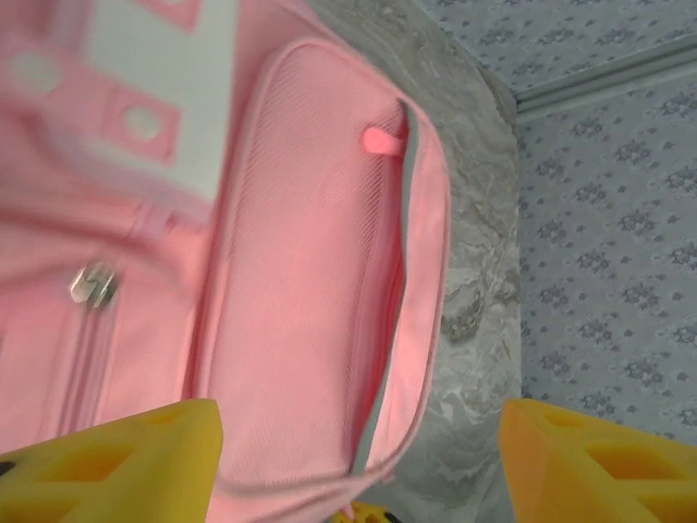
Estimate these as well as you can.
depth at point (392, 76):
19 inches.
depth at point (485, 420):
24 inches.
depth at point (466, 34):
25 inches.
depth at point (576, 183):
29 inches.
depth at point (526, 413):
3 inches.
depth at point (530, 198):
31 inches.
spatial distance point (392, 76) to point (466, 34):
9 inches.
